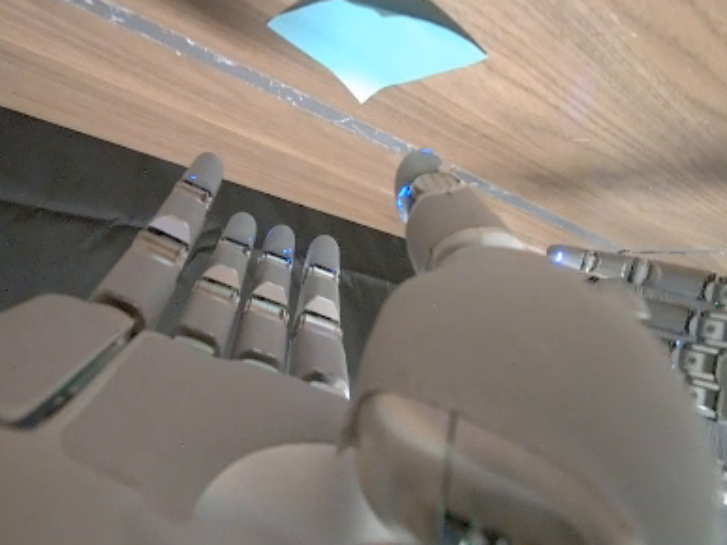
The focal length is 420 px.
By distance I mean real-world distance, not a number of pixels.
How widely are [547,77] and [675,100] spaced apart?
6.2 centimetres

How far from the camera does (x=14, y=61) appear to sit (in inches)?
10.08

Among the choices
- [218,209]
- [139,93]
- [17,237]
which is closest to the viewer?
[139,93]

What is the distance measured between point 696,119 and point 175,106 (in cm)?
31.9

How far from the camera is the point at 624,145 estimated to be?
289 mm

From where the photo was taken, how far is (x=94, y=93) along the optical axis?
0.962ft

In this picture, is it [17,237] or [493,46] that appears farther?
[17,237]

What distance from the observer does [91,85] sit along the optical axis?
28.0 centimetres

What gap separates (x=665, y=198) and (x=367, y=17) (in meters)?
0.296

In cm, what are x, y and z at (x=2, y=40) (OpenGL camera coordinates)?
(-23.5, 14.1, -23.0)

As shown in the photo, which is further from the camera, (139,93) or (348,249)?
(348,249)

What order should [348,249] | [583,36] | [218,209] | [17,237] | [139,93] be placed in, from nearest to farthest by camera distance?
[583,36]
[139,93]
[17,237]
[218,209]
[348,249]

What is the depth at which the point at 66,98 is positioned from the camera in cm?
31.0

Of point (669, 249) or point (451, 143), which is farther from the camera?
point (669, 249)

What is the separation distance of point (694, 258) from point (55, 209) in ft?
2.317

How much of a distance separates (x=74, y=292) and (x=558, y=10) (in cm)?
45.6

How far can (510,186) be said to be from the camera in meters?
0.391

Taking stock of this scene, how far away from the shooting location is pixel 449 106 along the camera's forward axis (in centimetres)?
26.0

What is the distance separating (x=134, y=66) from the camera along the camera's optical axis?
0.809ft

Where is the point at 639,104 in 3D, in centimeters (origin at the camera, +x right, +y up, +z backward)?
(13.4, 7.8, -23.9)

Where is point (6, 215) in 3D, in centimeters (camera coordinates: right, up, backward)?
(-35.9, 5.3, -35.9)

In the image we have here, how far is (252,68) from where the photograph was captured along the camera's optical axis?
0.236 m

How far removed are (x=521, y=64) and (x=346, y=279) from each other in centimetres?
43.7
